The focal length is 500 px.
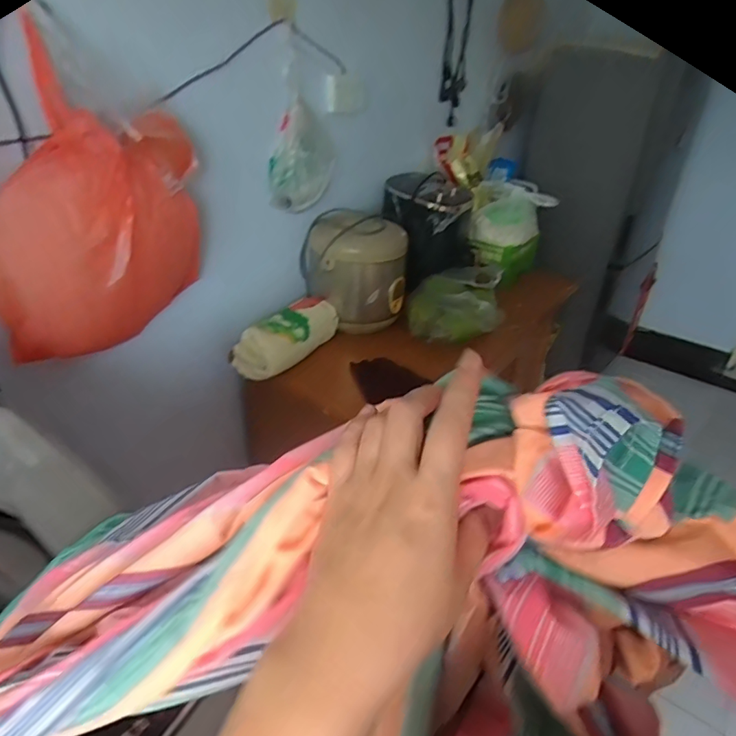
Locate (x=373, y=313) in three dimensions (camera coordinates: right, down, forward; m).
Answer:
(0.014, -0.150, 1.374)

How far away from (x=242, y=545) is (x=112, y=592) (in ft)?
0.462

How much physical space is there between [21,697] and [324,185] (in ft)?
4.186

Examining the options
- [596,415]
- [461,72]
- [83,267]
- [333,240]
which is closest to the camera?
[596,415]

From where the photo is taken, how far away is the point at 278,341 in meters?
1.199

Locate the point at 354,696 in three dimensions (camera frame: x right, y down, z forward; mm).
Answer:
(-5, 126, 191)

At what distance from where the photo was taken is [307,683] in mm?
194

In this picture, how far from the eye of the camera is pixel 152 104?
2.777ft

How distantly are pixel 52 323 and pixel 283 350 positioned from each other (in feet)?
1.604

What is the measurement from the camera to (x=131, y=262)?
87.8 centimetres

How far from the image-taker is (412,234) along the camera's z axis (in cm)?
154.3

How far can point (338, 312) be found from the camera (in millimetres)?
1362

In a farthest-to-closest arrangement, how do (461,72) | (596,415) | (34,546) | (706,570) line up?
(461,72)
(34,546)
(706,570)
(596,415)

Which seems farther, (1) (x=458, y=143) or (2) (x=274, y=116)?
(1) (x=458, y=143)

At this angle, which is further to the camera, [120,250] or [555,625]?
[120,250]

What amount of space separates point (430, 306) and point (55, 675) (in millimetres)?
1219

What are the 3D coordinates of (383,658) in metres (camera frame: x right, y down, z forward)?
(0.006, 0.115, 0.198)

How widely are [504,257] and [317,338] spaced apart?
82.0 centimetres

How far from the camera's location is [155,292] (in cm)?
97.4

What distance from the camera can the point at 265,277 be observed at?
1375 millimetres

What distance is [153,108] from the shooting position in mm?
849

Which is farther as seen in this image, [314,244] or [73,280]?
[314,244]

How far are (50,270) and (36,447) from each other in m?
0.343
